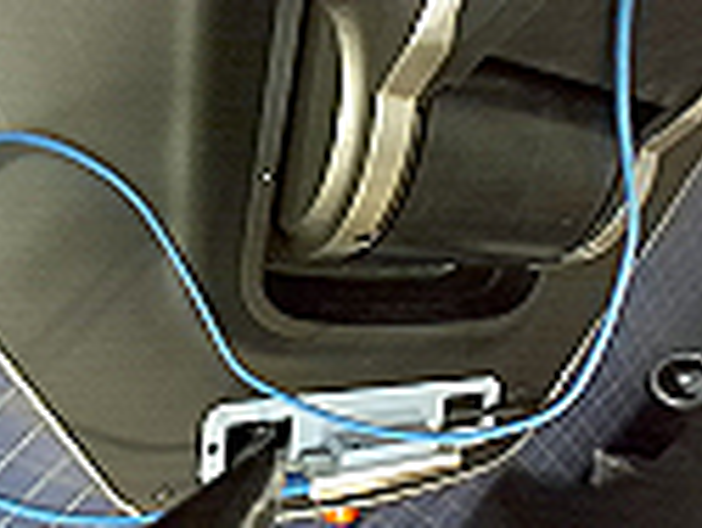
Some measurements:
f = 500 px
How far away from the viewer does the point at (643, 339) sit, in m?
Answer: Roughly 1.086m.
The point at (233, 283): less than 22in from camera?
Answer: yes
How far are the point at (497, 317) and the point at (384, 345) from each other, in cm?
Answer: Around 7.5cm, point to point.
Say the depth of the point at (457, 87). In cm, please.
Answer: Approximately 19.7cm.
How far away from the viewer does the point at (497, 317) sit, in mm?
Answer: Roughly 327mm from the viewpoint.
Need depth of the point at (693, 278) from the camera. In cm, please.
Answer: Estimated at 110.0cm.
